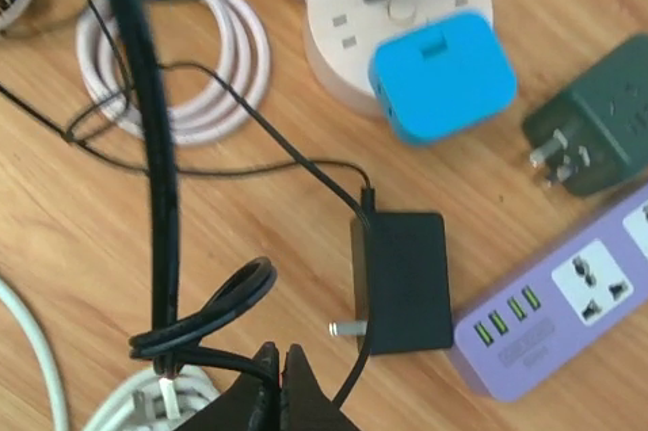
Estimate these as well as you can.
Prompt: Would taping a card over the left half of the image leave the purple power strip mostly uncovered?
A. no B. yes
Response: B.

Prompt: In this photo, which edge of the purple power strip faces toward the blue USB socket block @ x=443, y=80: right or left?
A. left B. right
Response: A.

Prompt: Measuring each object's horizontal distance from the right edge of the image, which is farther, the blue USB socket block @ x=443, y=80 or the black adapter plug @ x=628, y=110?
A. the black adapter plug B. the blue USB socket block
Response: B.

